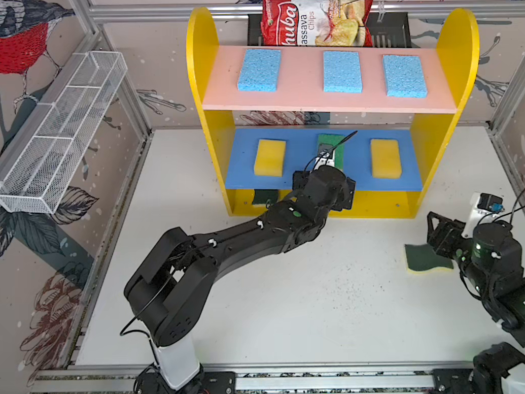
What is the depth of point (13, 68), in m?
0.737
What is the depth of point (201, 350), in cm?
82.3
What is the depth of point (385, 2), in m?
0.949
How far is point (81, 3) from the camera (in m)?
0.911
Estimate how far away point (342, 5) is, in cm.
86.6
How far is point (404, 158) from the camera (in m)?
0.962
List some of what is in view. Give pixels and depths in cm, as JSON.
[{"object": "pink upper shelf board", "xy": [300, 87], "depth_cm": 74.0}, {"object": "red cassava chips bag", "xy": [342, 21], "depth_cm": 87.7}]
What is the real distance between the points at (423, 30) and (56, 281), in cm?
111.2
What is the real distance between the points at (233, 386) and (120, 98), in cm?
86.4
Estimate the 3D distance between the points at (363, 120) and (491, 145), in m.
0.413
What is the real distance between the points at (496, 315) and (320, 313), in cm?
40.7
